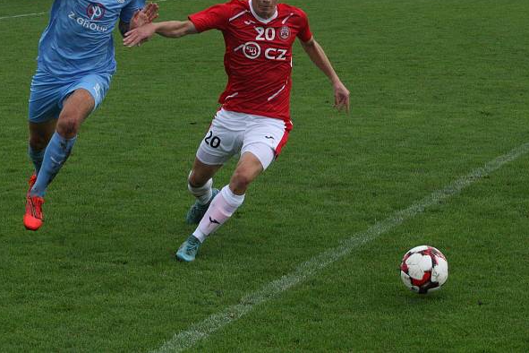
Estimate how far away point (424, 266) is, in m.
5.965
